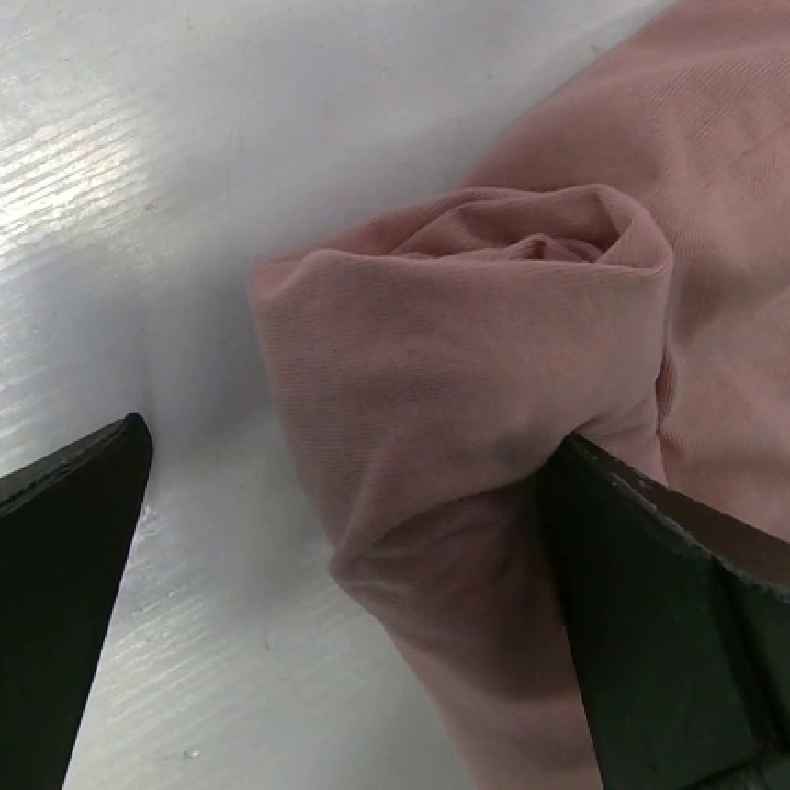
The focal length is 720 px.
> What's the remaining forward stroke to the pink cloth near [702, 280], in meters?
0.027 meters
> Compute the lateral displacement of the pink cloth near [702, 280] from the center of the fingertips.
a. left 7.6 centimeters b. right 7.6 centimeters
b
